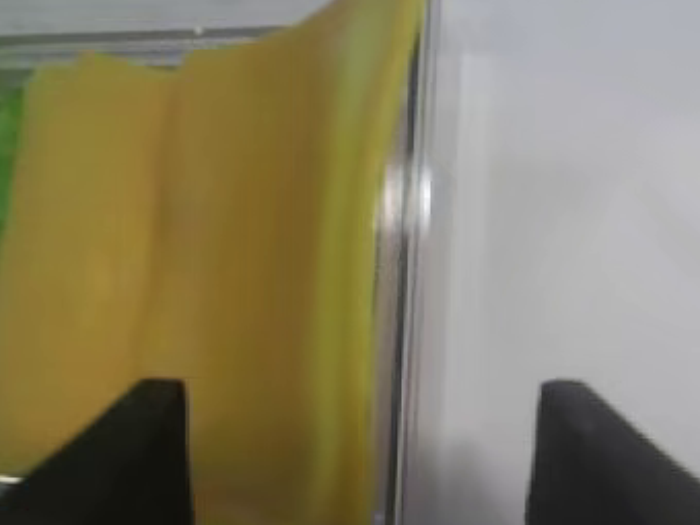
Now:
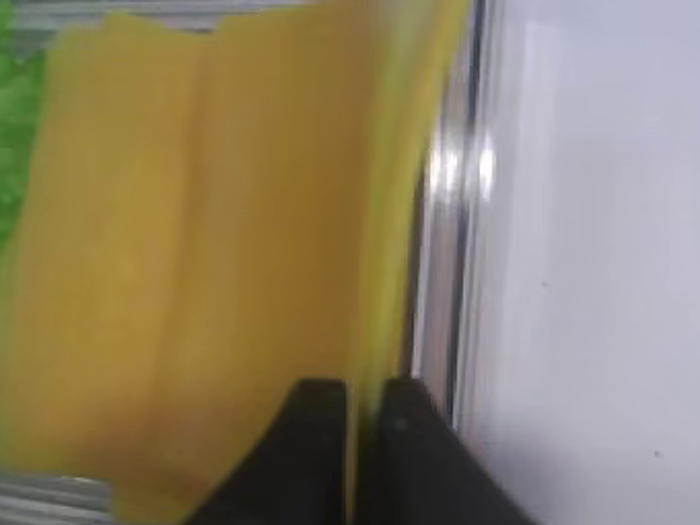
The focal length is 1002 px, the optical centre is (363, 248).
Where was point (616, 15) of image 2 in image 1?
[539, 48]
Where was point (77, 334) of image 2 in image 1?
[55, 344]
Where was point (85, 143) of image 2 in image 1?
[61, 169]
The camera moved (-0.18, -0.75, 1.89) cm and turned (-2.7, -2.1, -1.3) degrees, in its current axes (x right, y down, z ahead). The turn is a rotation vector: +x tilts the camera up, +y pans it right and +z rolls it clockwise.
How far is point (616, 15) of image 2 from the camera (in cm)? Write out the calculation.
Same point in image 1: (539, 48)
Lens distortion: small
Without the rotation = (539, 48) rotated by (2.7, 2.1, 1.3) degrees = (584, 1)
Disparity in x = 584 - 616 = -32 px
Pixels from centre = 584 - 363 = 221 px
Depth = (focal length * move right - pixels from centre * move ahead) / disparity = (1002 * (-0.18) - 221 * 1.89) / (-32) = (-180.36 - 417.69) / (-32) = -598.05 / (-32) = 18.7 cm
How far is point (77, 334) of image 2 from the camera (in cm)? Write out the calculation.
Same point in image 1: (55, 344)
Lens distortion: small
Without the rotation = (55, 344) rotated by (2.7, 2.1, 1.3) degrees = (94, 289)
Disparity in y = 289 - 334 = -45 px
Pixels from centre = 289 - 248 = 41 px
Depth = (focal length * move down - pixels from centre * move ahead) / disparity = (1002 * (-0.75) - 41 * 1.89) / (-45) = (-751.5 - 77.49) / (-45) = -828.99 / (-45) = 18.4 cm
